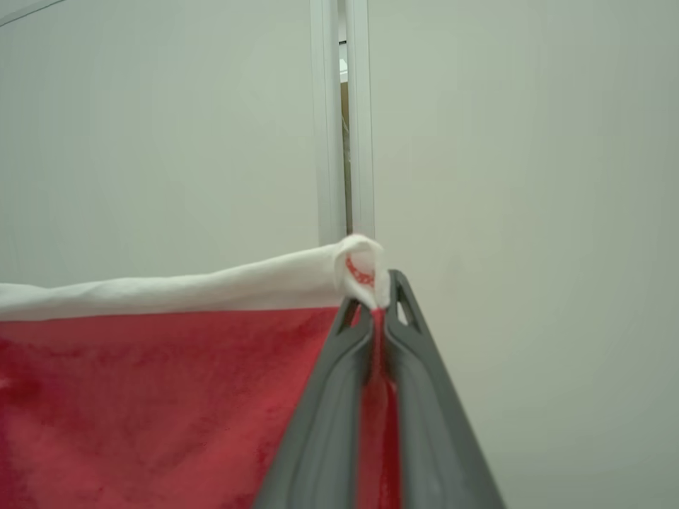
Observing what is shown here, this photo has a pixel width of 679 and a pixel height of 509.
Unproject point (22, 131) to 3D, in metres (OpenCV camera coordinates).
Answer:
(-0.667, -0.259, 0.763)

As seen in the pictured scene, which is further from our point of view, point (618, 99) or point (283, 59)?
point (283, 59)

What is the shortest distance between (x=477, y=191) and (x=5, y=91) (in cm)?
100.0

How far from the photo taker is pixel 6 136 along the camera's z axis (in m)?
0.778

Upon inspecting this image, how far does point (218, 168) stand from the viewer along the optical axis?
1.995 feet

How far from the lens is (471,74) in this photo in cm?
46.4

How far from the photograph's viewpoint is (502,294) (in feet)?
1.455

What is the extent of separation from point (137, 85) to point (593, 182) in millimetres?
764

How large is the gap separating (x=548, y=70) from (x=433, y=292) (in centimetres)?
32.9

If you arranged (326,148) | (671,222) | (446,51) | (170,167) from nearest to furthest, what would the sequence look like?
(671,222) → (446,51) → (326,148) → (170,167)

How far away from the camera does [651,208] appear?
387mm

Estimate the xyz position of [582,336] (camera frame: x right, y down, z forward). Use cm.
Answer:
(29.9, 10.2, 40.4)

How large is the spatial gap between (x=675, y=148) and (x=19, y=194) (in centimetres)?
114.9

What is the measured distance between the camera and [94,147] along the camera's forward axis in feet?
2.291

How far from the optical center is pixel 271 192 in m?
0.578

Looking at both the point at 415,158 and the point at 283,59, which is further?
the point at 283,59

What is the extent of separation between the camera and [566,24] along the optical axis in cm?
42.1
